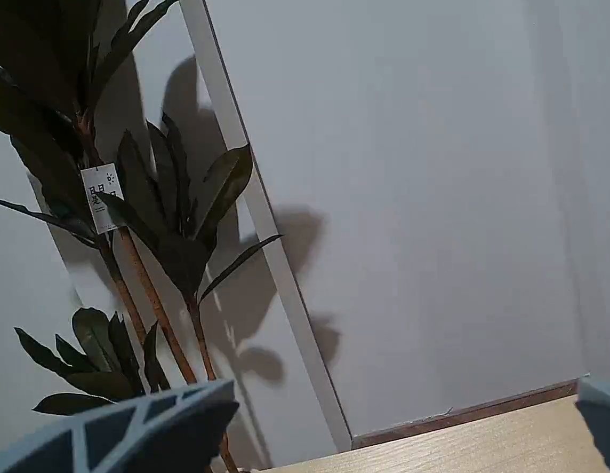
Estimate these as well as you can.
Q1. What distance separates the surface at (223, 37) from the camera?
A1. ~1.34 m

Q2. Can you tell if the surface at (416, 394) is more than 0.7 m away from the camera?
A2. Yes

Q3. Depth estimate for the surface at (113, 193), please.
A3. ~1.08 m

